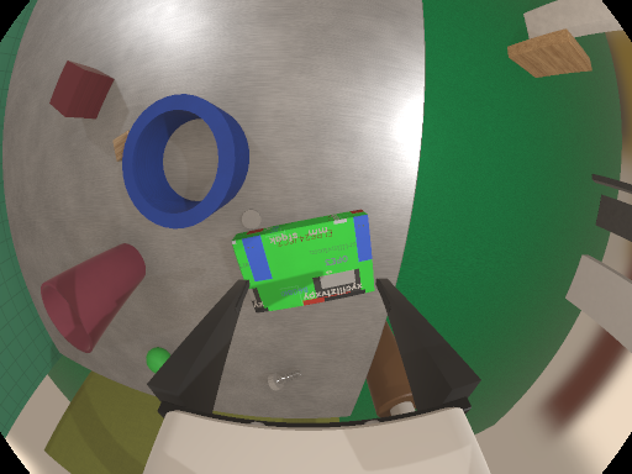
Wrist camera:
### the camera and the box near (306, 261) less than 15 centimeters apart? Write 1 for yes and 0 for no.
0

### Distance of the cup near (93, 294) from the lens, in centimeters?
12.0 centimeters

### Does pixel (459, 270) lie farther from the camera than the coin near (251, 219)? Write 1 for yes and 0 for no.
1

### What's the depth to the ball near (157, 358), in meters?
0.222 meters

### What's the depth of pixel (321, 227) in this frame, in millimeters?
188 millimeters

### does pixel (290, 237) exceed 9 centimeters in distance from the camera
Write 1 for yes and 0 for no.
1

